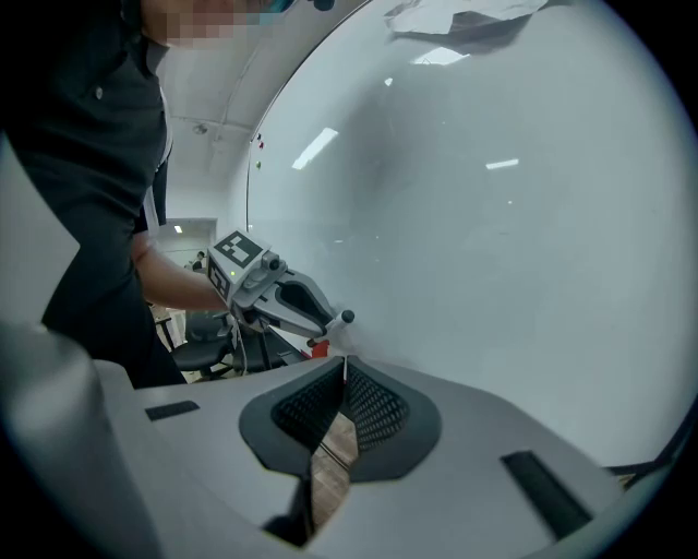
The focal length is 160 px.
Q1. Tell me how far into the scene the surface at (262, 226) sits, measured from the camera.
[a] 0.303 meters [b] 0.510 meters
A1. b

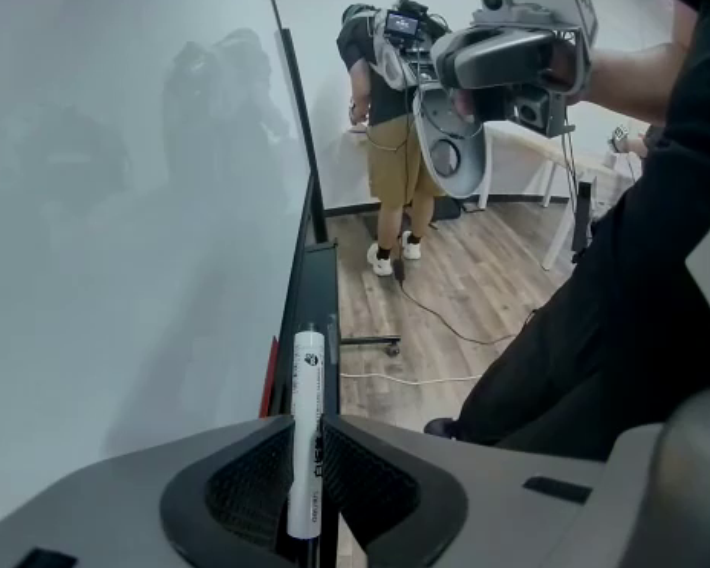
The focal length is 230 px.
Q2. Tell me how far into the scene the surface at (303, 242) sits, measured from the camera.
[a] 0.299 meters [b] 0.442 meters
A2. a

